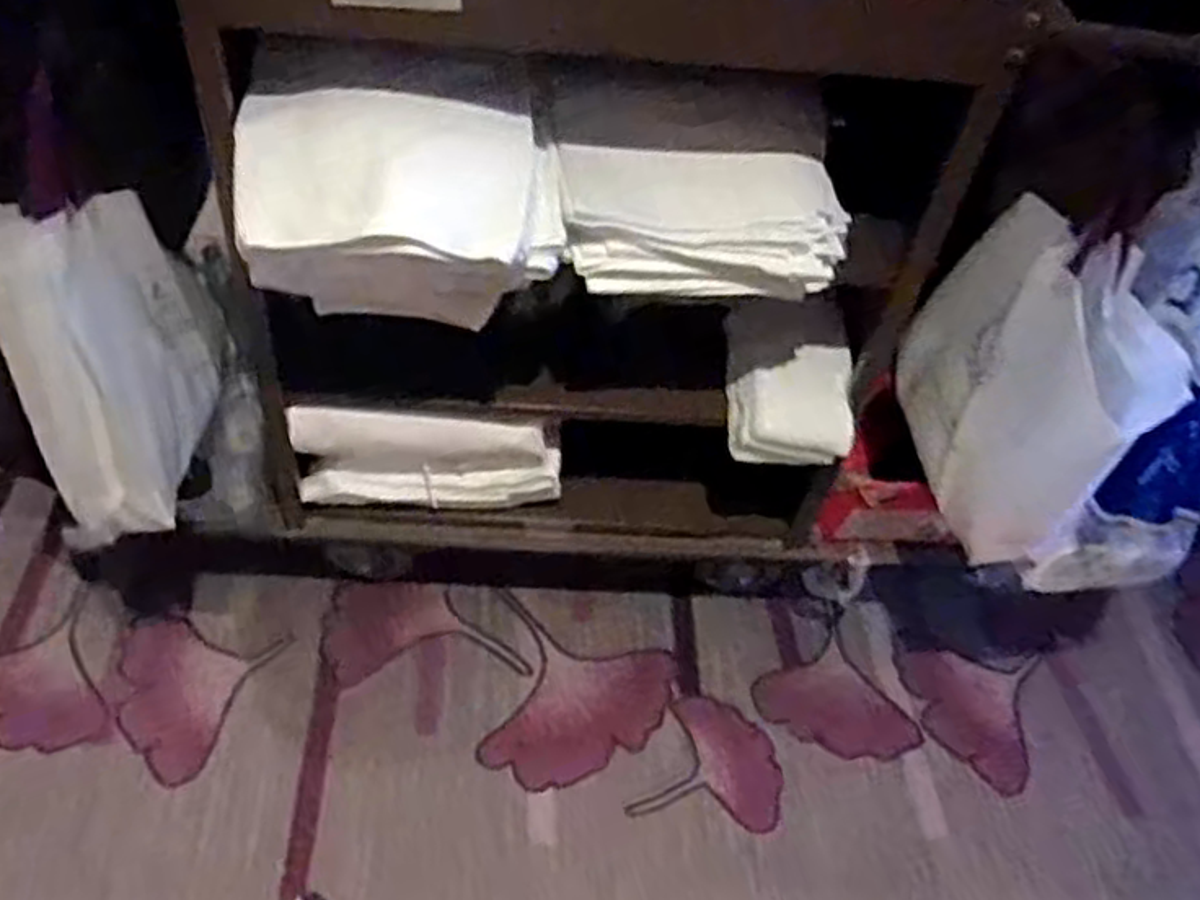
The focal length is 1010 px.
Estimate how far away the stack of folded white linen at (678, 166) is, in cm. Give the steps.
Opposite edges: (561, 212), (847, 212)
Actual size ≈ 30.0 cm
Size in the image = 847 - 561 = 286 px
Depth = focal length × actual size / size in the image = 1010 × 30.0 / 286 = 105.9 cm
